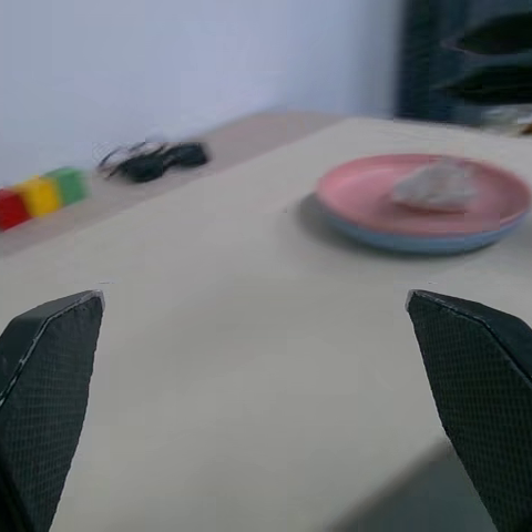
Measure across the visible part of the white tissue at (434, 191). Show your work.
Actual size ≈ 4.7 cm
Endpoints: (434, 163), (434, 211)
Apparent size = 211 - 163 = 48 px
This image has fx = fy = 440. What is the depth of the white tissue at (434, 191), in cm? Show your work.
Depth = focal length · actual size / apparent size = 440 · 4.7 / 48 = 43.1 cm
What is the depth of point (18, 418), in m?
0.062
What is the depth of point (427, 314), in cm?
9.5
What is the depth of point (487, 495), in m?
0.072
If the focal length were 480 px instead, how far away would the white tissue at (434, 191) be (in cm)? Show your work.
Depth = focal length · actual size / apparent size = 480 · 4.7 / 48 = 47.0 cm
